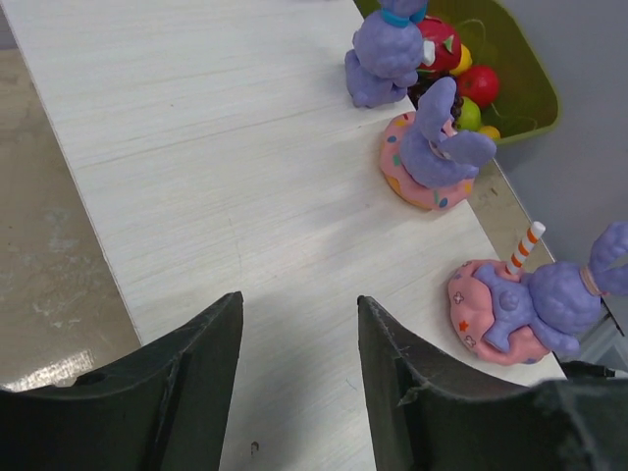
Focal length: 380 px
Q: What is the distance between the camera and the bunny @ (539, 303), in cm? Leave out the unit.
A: 18.3
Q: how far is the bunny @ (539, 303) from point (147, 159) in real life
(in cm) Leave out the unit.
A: 19.8
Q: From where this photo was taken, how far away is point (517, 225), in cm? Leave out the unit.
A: 75.3
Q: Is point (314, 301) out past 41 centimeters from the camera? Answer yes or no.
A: no
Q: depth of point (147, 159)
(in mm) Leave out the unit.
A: 176
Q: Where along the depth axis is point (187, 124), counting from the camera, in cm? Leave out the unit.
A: 18.9
